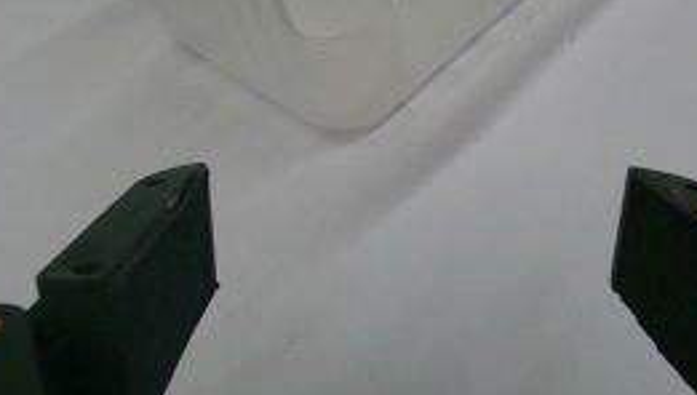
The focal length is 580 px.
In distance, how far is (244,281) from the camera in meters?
0.19

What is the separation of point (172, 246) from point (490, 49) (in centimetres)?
19.2

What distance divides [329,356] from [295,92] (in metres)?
0.10

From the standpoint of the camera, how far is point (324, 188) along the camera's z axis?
8.24 inches

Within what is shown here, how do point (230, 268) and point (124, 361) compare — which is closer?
point (124, 361)

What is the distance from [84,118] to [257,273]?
119mm

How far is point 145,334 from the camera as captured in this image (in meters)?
0.08

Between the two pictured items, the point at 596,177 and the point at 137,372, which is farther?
the point at 596,177

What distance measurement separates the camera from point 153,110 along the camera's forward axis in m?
0.25

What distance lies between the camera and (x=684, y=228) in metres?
0.08

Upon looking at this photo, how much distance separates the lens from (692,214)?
3.20 inches

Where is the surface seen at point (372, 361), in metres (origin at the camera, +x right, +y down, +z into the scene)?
(0.007, 0.047, 0.169)

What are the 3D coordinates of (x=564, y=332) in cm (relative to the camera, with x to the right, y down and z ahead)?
(6.2, 3.8, 16.6)

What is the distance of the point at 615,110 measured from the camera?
0.695ft

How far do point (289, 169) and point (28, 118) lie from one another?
0.422 feet

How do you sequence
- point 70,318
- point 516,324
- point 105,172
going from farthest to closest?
point 105,172
point 516,324
point 70,318

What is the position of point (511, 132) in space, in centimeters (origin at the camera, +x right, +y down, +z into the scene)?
(6.0, -2.4, 21.3)

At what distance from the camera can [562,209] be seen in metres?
0.19

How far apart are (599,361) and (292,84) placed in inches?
5.23

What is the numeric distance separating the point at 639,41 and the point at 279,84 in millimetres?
148

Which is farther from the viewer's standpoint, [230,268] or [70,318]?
[230,268]

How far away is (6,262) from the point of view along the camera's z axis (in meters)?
0.21

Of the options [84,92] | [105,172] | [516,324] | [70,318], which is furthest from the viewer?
[84,92]
